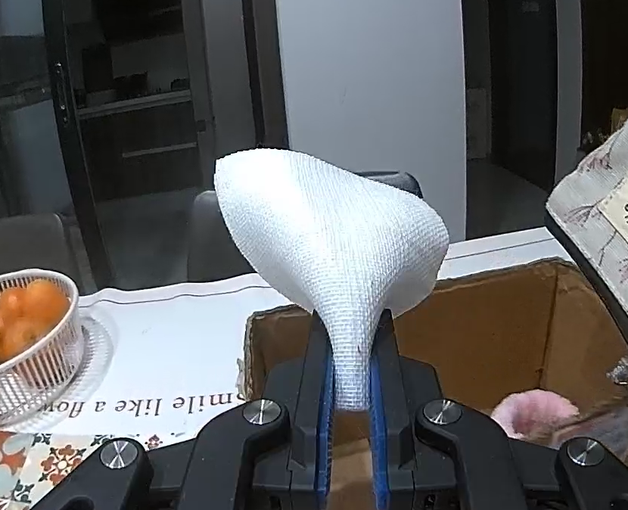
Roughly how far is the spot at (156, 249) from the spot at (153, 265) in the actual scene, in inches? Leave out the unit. 8.1
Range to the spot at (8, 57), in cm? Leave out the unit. 127.0
